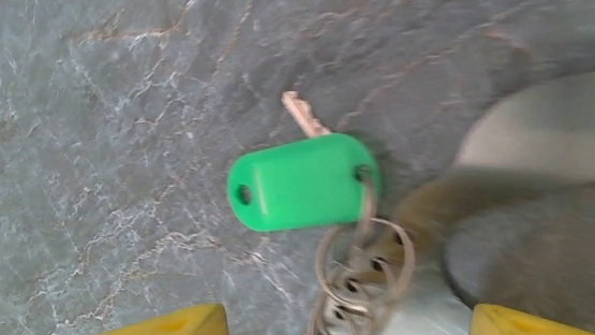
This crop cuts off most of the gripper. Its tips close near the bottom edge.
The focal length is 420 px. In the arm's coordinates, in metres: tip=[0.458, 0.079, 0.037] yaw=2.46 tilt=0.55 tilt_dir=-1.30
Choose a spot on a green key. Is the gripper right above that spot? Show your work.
Green key: pixel (303, 180)
Where the gripper would land: (379, 291)
Gap right in the image ≈ -0.019 m
Gap up in the image ≈ 0.028 m
Image right, in the arm's axes = (cos(yaw), sin(yaw)) = (cos(2.46), sin(2.46)) = (-0.777, 0.630)
Image up, in the arm's axes = (-sin(yaw), cos(yaw)) = (-0.630, -0.777)
Move = gap right · image right + gap up · image up = -0.019 · (-0.777, 0.630) + 0.028 · (-0.630, -0.777) = (-0.003, -0.034) m
New position = tip + move = (0.458, 0.079) + (-0.003, -0.034) = (0.455, 0.045) m
Length of the move = √((-0.003)² + (-0.034)²) = 0.034 m
Lined up (within 0.02 m)? 0.034 ≥ 0.02, so no
